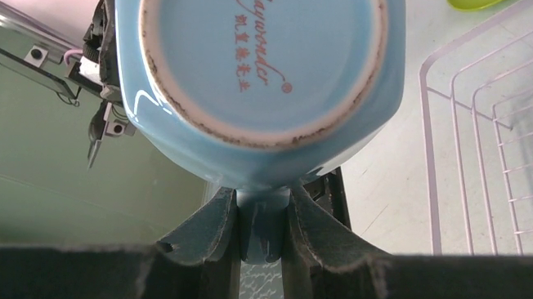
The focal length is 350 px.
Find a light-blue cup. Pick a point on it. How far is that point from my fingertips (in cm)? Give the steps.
Where the fingertips would meet: pixel (262, 175), depth ~ 14.9 cm
Light-blue cup: pixel (262, 20), depth ~ 9.0 cm
Ahead = object depth - fingertip depth = 9.0 - 14.9 = -5.9 cm
Right of the fingertips ~ 0.1 cm
Down from the fingertips ~ -4.6 cm
Distance = sqrt(ahead**2 + right**2 + down**2) = sqrt((-5.9)**2 + 0.1**2 + (-4.6)**2) = 7.5 cm
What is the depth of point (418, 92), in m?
0.51
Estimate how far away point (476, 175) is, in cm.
38.4
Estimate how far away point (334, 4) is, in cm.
9.2
